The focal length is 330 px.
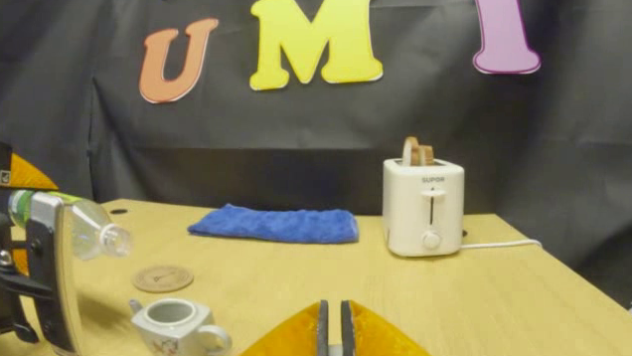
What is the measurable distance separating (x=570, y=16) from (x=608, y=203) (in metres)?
0.504

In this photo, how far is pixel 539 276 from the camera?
0.351 meters

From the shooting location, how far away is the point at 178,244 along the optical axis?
0.579m

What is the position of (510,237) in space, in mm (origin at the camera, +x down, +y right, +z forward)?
(137, 377, 529)

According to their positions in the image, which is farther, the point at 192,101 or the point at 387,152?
the point at 192,101

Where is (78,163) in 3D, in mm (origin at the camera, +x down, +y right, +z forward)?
(-50, -944, 989)

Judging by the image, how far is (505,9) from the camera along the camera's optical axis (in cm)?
51.5

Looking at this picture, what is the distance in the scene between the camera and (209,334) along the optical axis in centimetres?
22.2

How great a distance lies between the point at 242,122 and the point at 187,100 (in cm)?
22.8

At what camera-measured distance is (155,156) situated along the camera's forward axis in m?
0.935

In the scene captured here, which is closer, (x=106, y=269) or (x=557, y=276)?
(x=557, y=276)

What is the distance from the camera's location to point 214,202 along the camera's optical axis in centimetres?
88.0

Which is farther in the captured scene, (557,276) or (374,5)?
(374,5)

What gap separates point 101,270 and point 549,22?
3.437 feet

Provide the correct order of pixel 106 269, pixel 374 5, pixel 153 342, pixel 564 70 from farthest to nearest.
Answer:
pixel 374 5, pixel 564 70, pixel 106 269, pixel 153 342

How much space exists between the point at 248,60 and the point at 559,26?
0.811 m

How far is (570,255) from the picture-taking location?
542 millimetres

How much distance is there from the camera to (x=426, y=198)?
47.1cm

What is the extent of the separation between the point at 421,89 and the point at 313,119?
272mm

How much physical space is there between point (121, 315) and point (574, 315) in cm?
52.8

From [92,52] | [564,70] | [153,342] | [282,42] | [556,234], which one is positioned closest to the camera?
[153,342]

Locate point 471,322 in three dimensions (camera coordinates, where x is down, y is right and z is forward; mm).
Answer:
(181, 164, 280)

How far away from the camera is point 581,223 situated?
1.731ft
